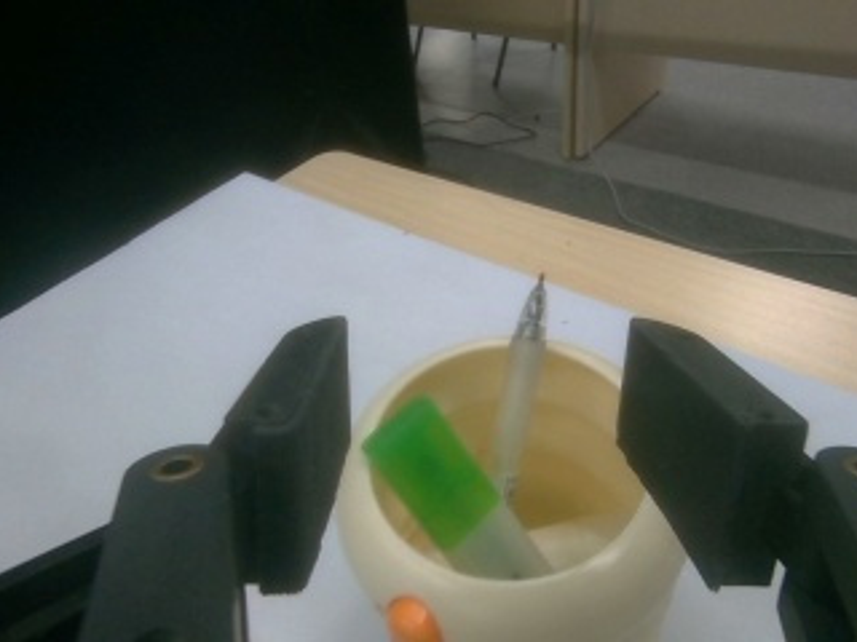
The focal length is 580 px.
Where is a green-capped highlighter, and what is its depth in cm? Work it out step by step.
Position in the image: (424, 461)
Opposite edges: (425, 527), (489, 479)
Size in pixels = √((489 − 425)² + (527 − 479)²) = 80 px
Physical size ≈ 2.3 cm
Distance from the camera = focal length × physical size / size in pixels = 580 × 2.3 / 80 = 16.7 cm
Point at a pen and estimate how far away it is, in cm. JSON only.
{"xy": [526, 346], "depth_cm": 18.0}
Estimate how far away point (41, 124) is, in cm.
80.5
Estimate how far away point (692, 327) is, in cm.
34.9
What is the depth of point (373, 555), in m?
0.151
